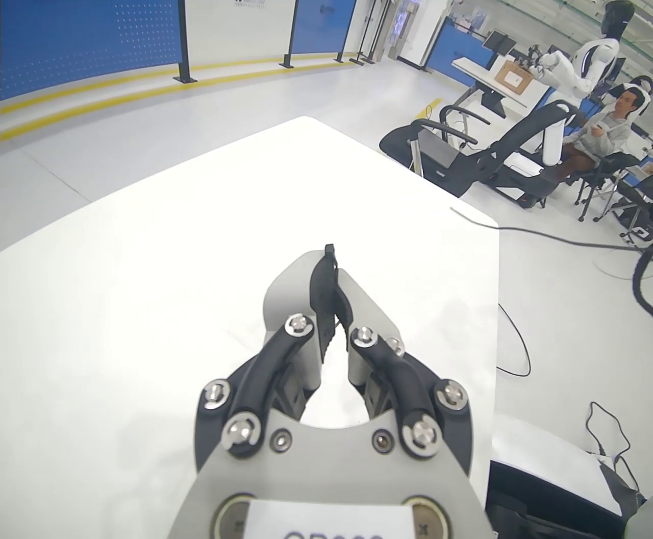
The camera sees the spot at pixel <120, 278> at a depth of 268 millimetres.
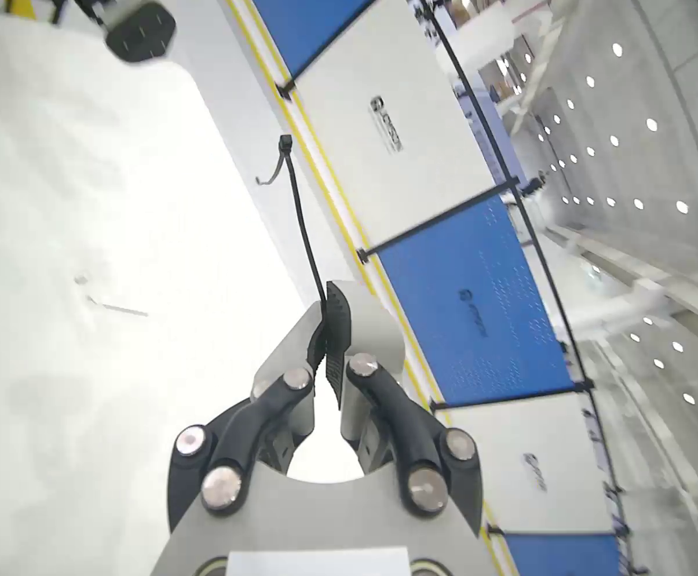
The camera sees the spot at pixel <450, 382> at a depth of 2309 millimetres.
